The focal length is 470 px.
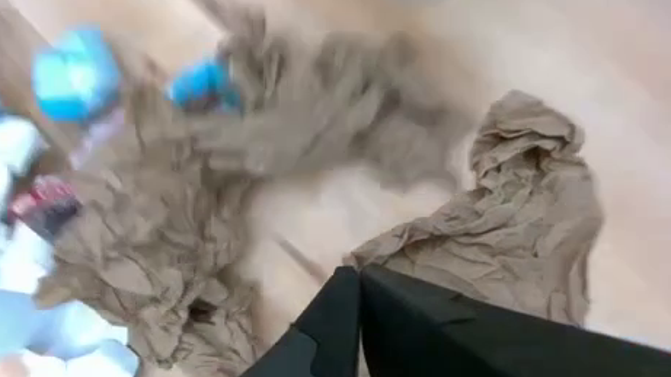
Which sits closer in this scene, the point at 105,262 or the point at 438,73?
the point at 105,262

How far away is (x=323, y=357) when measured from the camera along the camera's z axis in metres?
0.064

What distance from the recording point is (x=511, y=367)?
0.160ft

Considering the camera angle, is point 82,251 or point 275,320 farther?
point 275,320

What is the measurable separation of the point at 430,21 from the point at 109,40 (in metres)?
0.215

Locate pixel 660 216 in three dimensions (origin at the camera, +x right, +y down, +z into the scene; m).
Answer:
(0.185, 0.016, 0.276)

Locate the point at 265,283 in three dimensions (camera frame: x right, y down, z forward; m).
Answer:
(-0.044, 0.059, 0.292)

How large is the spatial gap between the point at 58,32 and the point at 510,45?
30.2 cm

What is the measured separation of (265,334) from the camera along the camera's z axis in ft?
0.947

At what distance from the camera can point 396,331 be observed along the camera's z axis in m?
0.072

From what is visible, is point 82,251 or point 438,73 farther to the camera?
point 438,73

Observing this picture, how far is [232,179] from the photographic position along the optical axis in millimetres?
270

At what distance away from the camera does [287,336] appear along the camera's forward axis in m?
0.071

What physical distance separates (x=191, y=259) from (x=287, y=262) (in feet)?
0.200

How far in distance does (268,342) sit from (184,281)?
0.228 feet

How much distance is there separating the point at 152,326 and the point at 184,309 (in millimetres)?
24

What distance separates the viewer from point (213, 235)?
0.262 meters

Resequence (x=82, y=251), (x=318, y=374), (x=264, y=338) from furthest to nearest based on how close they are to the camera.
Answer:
(x=264, y=338)
(x=82, y=251)
(x=318, y=374)

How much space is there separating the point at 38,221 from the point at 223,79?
0.135 meters

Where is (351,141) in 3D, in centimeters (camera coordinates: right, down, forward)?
(0.9, -2.7, 27.3)

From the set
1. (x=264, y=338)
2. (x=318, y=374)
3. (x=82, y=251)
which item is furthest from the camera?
(x=264, y=338)

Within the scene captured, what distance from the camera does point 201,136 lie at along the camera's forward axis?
24.9 centimetres

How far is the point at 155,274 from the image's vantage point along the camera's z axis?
252 millimetres
